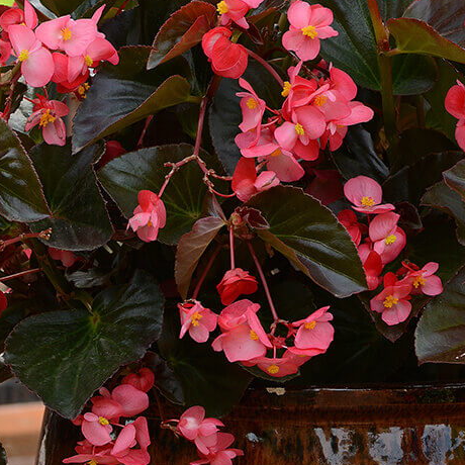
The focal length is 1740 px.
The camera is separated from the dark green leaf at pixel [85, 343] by 1.38 m.
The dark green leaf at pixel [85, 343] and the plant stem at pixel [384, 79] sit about 0.32 m from each other.
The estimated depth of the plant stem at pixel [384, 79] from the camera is 1.40 m.
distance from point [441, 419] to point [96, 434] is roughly 0.28 m
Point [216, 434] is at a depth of 1.39 m.
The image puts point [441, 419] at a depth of 1.41 m.
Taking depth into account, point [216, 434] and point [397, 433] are 0.15 m apart.
